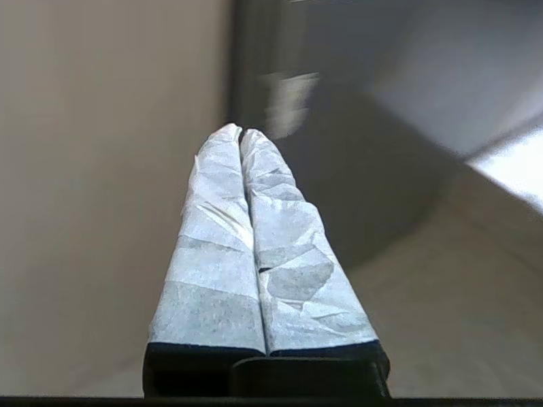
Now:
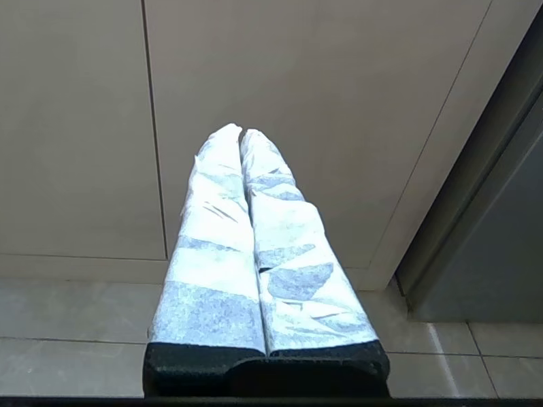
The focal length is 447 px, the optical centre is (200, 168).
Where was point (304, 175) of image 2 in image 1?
hidden
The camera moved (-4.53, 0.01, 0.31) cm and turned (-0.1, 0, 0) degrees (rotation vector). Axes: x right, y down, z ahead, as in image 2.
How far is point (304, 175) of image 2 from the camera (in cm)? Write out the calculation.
Match in image 1: hidden, so can't triangulate
Depth ~ 80.3 cm
